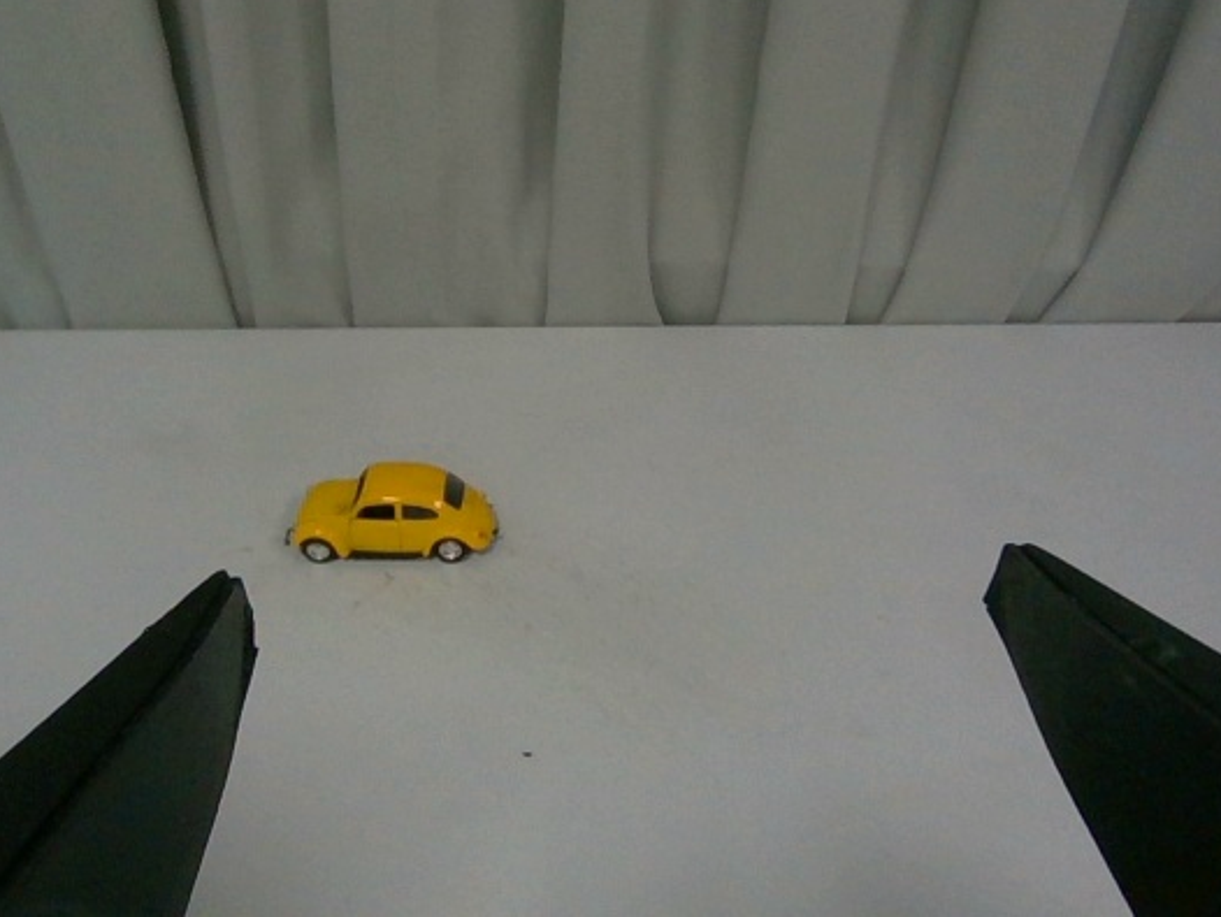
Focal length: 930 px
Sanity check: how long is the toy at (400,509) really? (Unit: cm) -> 10.0 cm.
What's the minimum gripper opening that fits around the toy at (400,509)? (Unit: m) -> 0.047 m.
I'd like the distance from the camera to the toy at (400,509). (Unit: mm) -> 456 mm.
